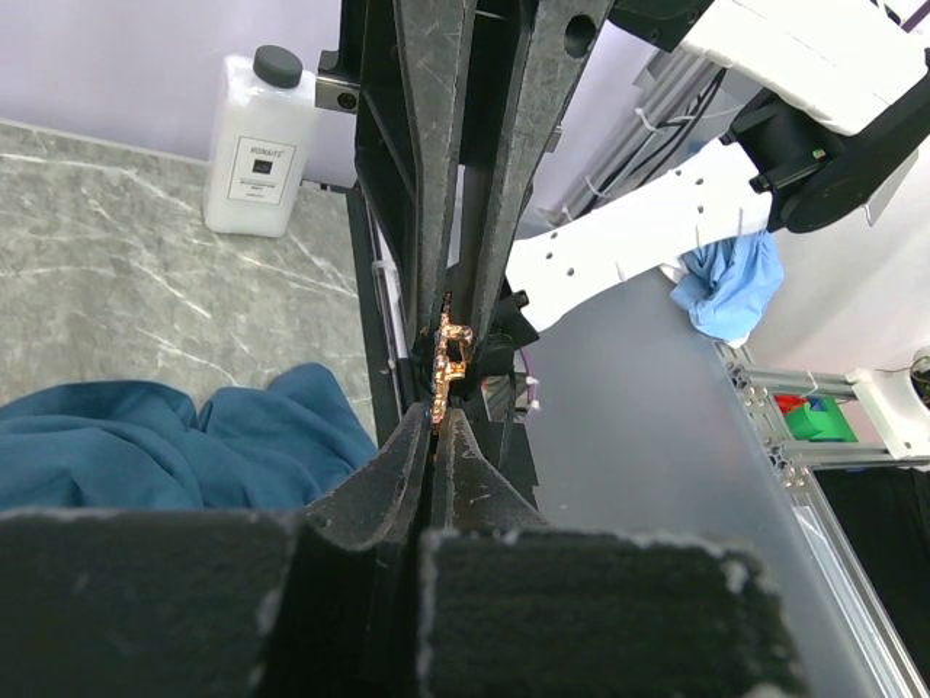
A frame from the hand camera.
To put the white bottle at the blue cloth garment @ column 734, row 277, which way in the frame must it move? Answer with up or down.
down

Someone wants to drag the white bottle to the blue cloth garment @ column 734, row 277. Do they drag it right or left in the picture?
right

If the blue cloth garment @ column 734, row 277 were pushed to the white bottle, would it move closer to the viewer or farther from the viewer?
closer

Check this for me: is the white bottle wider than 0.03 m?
yep

